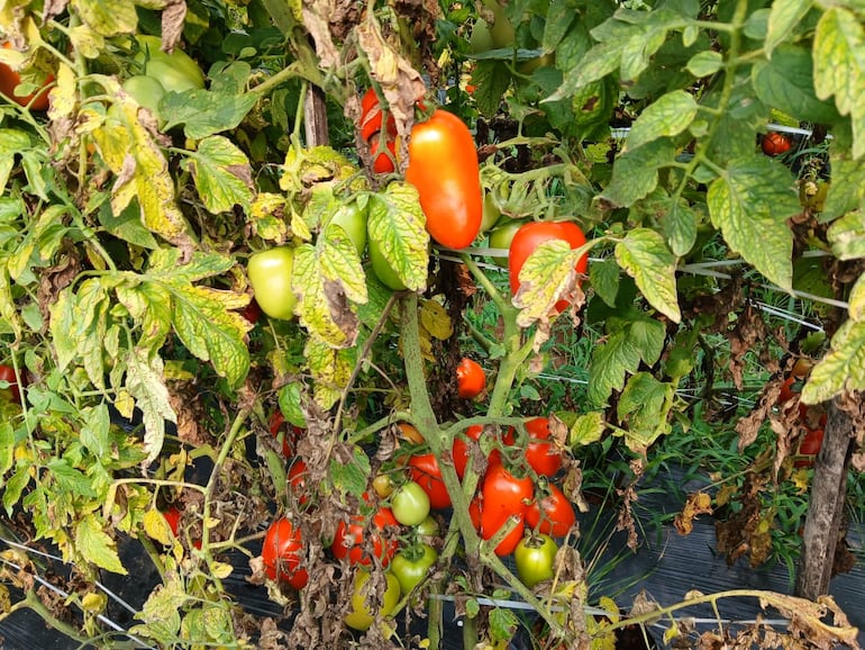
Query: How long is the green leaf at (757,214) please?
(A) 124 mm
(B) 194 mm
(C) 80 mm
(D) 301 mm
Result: (C) 80 mm
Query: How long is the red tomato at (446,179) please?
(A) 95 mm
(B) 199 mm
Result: (A) 95 mm
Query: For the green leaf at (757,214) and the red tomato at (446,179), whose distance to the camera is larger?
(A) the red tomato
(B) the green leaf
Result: (A) the red tomato
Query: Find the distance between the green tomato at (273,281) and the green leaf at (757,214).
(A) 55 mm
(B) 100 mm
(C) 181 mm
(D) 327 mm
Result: (D) 327 mm
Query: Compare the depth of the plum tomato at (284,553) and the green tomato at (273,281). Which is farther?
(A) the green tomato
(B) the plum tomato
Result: (B) the plum tomato
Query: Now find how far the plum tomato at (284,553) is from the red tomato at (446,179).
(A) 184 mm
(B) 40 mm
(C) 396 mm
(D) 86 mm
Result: (C) 396 mm
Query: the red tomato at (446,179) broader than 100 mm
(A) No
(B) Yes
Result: (A) No
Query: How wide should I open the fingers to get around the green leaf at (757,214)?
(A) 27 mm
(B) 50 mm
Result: (B) 50 mm
